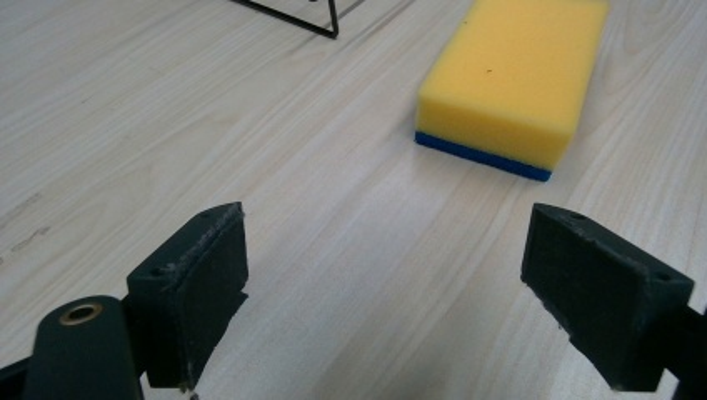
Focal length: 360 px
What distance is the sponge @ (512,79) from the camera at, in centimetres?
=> ~16.6 cm
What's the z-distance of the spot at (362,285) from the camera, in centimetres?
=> ~15.4 cm
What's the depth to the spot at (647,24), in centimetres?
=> ~23.6 cm
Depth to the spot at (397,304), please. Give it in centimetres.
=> ~14.9 cm
